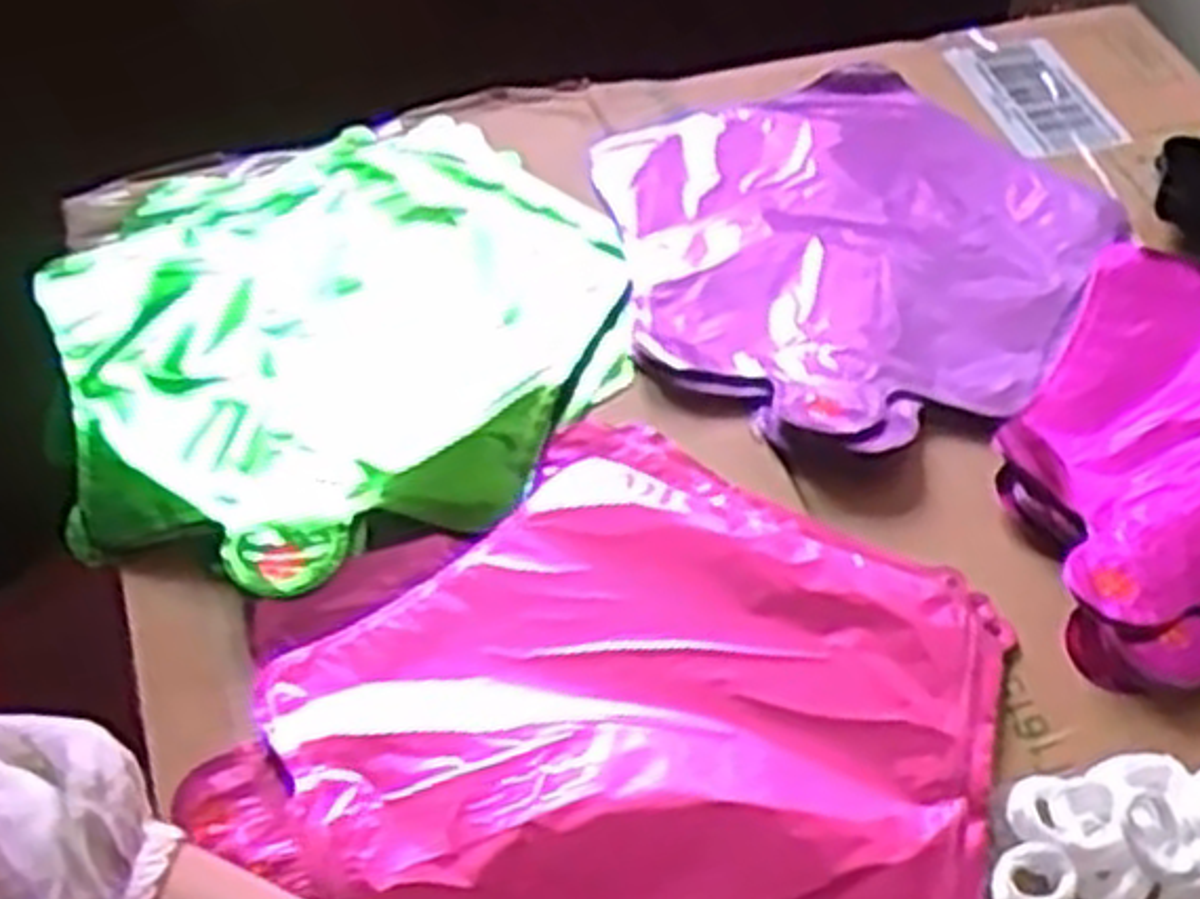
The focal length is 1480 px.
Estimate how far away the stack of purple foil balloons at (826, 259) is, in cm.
66.1
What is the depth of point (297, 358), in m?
0.603
